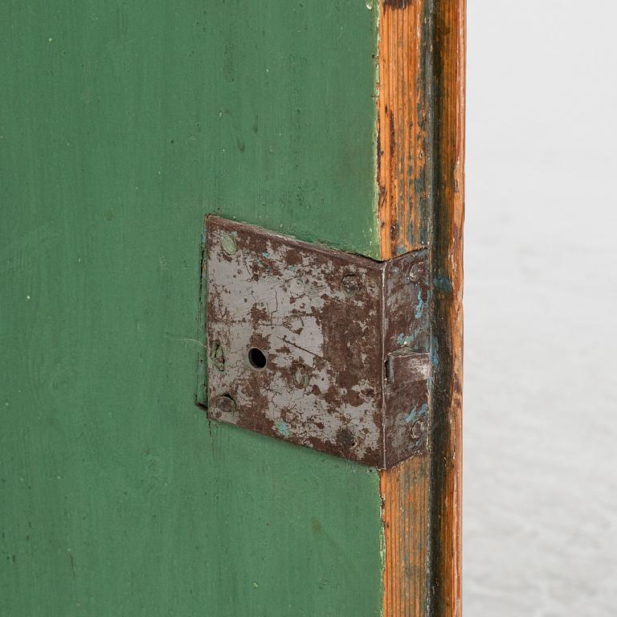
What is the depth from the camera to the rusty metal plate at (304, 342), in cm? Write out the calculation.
Edge pixels: (208, 215), (422, 453)
Physical span across the view ≈ 14.2 cm
Span in pixels = √((422 − 208)² + (453 − 215)²) = 320 px
Focal length ≈ 2740 px
Distance from the camera = focal length × physical span / span in pixels = 2740 × 14.2 / 320 = 121.6 cm
